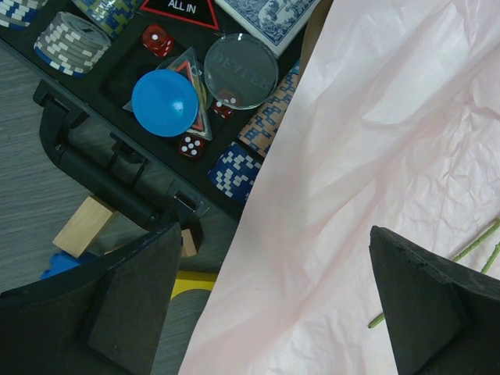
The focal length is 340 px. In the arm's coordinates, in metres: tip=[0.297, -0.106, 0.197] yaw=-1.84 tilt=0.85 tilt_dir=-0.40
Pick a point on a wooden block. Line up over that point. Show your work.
Wooden block: at (93, 216)
Going straight down, the gripper lands at: (260, 216)
Gap right in the picture ≈ -0.132 m
Gap up in the picture ≈ -0.010 m
Picture right, in the arm's axes = (cos(yaw), sin(yaw)) = (cos(-1.84), sin(-1.84)) = (-0.266, -0.964)
Picture up, in the arm's axes = (-sin(yaw), cos(yaw)) = (0.964, -0.266)
Move = gap right × picture right + gap up × picture up = -0.132 × (-0.266, -0.964) + (-0.010) × (0.964, -0.266) = (0.025, 0.130) m
Target = tip + move = (0.297, -0.106) + (0.025, 0.130) = (0.322, 0.024) m
Length of the move = √(0.025² + 0.130²) = 0.132 m
Lined up already (within 0.02 m)? 0.132 ≥ 0.02, so no
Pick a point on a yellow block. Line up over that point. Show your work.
Yellow block: at (191, 280)
Going straight down, the gripper lands at: (260, 216)
Gap right in the picture ≈ -0.052 m
Gap up in the picture ≈ -0.069 m
Picture right, in the arm's axes = (cos(yaw), sin(yaw)) = (cos(-1.84), sin(-1.84)) = (-0.266, -0.964)
Picture up, in the arm's axes = (-sin(yaw), cos(yaw)) = (0.964, -0.266)
Move = gap right × picture right + gap up × picture up = -0.052 × (-0.266, -0.964) + (-0.069) × (0.964, -0.266) = (-0.053, 0.068) m
Target = tip + move = (0.297, -0.106) + (-0.053, 0.068) = (0.244, -0.038) m
Length of the move = √((-0.053)² + 0.068²) = 0.086 m
Lined up already (within 0.02 m)? 0.086 ≥ 0.02, so no
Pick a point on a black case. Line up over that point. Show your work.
Black case: at (72, 98)
Going straight down, the gripper lands at: (260, 216)
Gap right in the picture ≈ -0.135 m
Gap up in the picture ≈ 0.083 m
Picture right, in the arm's axes = (cos(yaw), sin(yaw)) = (cos(-1.84), sin(-1.84)) = (-0.266, -0.964)
Picture up, in the arm's axes = (-sin(yaw), cos(yaw)) = (0.964, -0.266)
Move = gap right × picture right + gap up × picture up = -0.135 × (-0.266, -0.964) + 0.083 × (0.964, -0.266) = (0.116, 0.108) m
Target = tip + move = (0.297, -0.106) + (0.116, 0.108) = (0.413, 0.002) m
Length of the move = √(0.116² + 0.108²) = 0.158 m
Lined up already (within 0.02 m)? 0.158 ≥ 0.02, so no
